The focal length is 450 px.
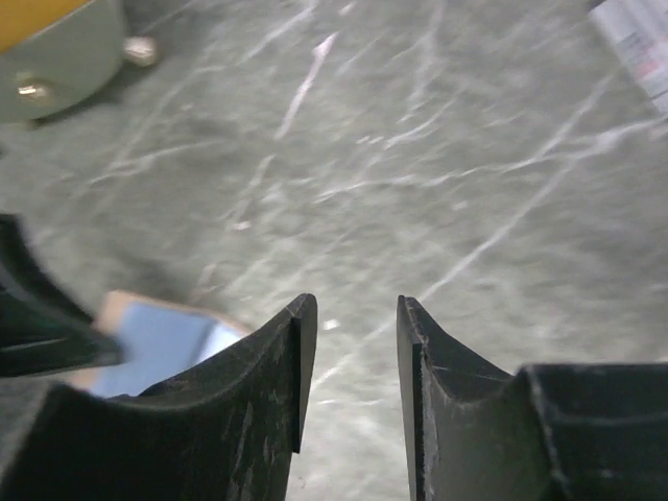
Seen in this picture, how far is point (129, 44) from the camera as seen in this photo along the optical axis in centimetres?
41.9

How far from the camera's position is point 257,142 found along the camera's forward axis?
38.9cm

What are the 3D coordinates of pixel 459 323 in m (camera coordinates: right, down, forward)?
(0.089, 0.051, 0.313)

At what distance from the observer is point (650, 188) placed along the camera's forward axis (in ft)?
0.917

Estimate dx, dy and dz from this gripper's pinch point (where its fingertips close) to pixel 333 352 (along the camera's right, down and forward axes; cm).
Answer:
(-0.7, 5.9, 19.4)

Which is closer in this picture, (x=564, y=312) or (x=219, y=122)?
(x=564, y=312)

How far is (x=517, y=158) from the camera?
312 mm

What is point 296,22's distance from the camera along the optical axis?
15.36 inches

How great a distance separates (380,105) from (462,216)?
0.362 ft

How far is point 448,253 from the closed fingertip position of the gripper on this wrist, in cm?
18.9

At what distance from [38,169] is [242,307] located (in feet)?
0.895

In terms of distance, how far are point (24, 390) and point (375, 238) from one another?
31.2 centimetres

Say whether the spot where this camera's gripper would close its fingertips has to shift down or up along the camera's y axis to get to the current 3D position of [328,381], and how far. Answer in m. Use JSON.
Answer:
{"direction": "down", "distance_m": 0.080}

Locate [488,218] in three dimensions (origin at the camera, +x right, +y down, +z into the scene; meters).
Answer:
(0.111, -0.023, 0.314)

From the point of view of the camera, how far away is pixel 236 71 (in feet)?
1.330

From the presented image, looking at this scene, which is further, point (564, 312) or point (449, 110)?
point (449, 110)

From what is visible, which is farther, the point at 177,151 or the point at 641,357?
the point at 177,151

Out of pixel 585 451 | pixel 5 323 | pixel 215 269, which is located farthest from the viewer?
pixel 215 269

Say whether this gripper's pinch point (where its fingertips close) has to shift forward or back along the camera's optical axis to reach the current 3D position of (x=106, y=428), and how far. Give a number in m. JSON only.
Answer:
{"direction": "back", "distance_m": 0.108}

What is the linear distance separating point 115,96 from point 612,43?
430 millimetres

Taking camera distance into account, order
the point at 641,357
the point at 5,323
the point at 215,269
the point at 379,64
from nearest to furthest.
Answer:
the point at 641,357 → the point at 5,323 → the point at 379,64 → the point at 215,269

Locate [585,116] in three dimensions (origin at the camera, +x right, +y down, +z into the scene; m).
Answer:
(0.175, -0.093, 0.299)

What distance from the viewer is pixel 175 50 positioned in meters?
0.432

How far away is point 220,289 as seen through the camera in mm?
384

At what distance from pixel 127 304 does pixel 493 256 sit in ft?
0.864

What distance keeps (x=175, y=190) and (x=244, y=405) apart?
37.3cm

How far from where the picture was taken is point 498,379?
0.074 meters
